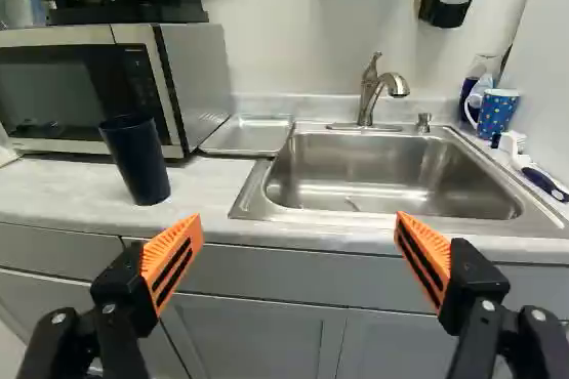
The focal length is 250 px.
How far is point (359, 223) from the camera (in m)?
0.439
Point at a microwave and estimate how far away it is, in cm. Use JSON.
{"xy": [51, 82], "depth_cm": 53.5}
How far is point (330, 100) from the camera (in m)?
0.902
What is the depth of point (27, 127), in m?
0.603
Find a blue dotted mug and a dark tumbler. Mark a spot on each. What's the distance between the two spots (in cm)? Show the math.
Blue dotted mug: pixel (499, 102), depth ≈ 68.7 cm
Dark tumbler: pixel (130, 137), depth ≈ 41.4 cm
Gap across the image ≈ 86.6 cm
Depth gap = 68.7 − 41.4 = 27.3 cm
Total distance = √(gap across the image² + depth gap²) = √(86.6² + 27.3²) = 90.8 cm
